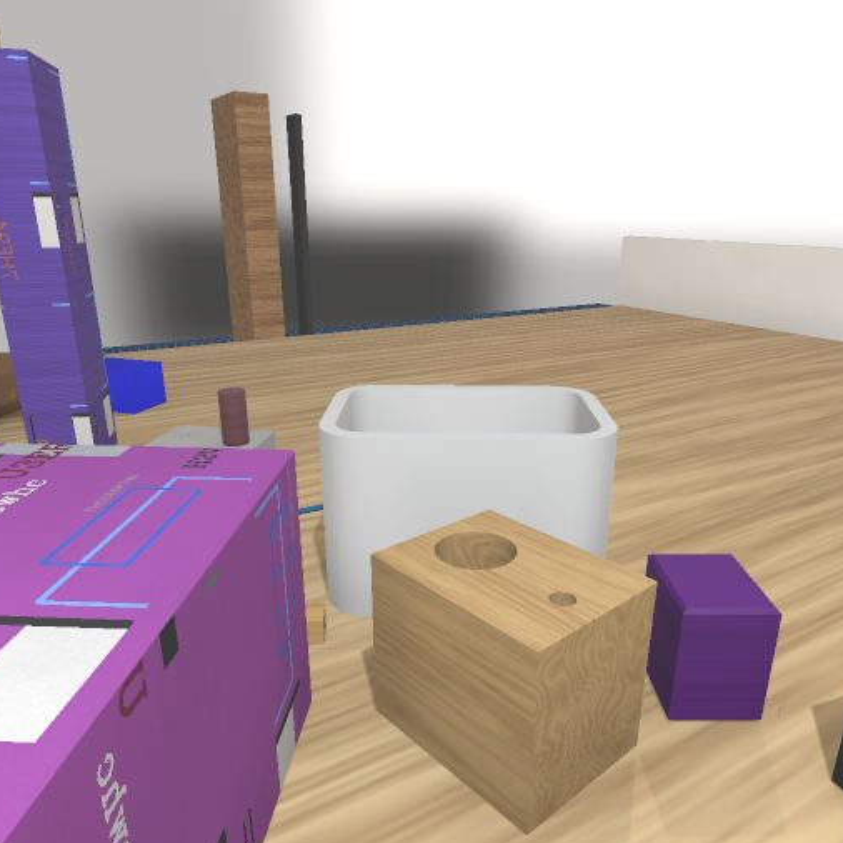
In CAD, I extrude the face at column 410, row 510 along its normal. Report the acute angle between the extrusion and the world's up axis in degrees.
Around 90°

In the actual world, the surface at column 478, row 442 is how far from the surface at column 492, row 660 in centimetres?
Around 9.8 cm

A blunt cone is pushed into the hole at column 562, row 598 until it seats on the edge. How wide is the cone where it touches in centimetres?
Around 0.7 cm

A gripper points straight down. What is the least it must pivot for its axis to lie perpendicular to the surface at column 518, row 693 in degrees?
Around 90°

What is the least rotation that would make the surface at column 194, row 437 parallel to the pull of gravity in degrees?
Around 89°

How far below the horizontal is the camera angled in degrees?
Around 17°

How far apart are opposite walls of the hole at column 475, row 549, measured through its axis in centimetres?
Around 2.5 cm

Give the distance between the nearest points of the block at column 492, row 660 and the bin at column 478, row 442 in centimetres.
Around 2.2 cm

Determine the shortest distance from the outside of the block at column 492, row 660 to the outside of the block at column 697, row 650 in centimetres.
Around 1.6 cm

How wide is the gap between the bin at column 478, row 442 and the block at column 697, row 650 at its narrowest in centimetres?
Around 2.9 cm

